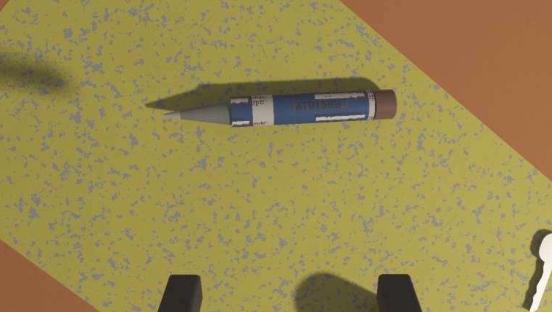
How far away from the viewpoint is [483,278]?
0.314m

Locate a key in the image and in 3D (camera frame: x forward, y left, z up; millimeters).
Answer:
[549, 259], at (312, -177, -67)

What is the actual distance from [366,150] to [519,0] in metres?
0.136

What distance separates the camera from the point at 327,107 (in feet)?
0.927

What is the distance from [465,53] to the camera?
12.00 inches

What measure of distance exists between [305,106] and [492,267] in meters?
0.163

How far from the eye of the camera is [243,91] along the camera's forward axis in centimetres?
29.7

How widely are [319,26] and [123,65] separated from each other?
0.120 metres

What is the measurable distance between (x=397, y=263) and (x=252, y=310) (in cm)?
9.6

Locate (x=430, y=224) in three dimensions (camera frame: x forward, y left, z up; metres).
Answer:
(0.309, -0.099, -0.043)

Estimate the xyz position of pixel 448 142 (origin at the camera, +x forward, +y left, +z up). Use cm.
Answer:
(30.7, -11.0, 0.9)

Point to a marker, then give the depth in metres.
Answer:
(295, 108), 0.281 metres

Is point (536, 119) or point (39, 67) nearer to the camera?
point (39, 67)

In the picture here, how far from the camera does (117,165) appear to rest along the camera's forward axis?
0.294 metres

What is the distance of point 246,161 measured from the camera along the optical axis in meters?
0.299

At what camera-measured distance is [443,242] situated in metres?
0.311

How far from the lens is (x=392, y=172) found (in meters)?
0.306
